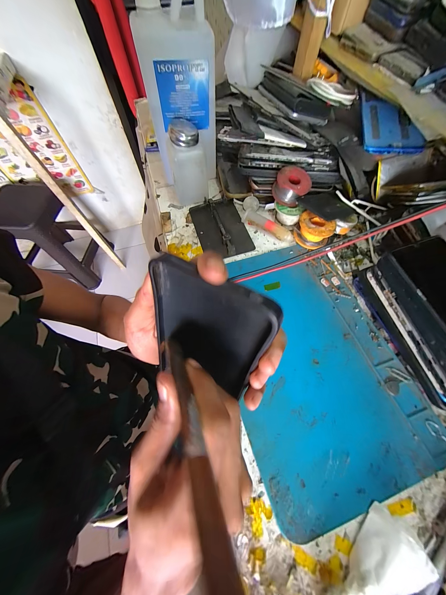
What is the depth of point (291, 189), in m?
0.30
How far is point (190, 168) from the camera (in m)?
0.30
